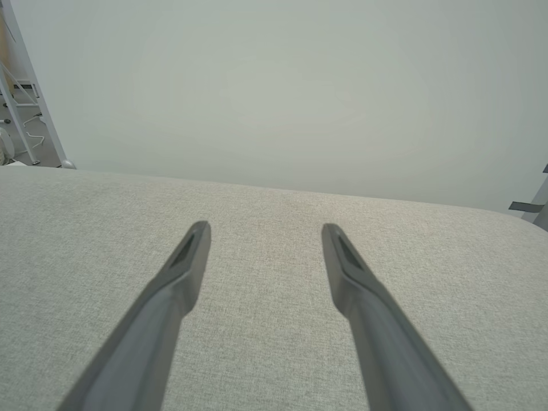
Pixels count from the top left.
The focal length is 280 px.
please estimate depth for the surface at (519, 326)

About 25.7 centimetres.

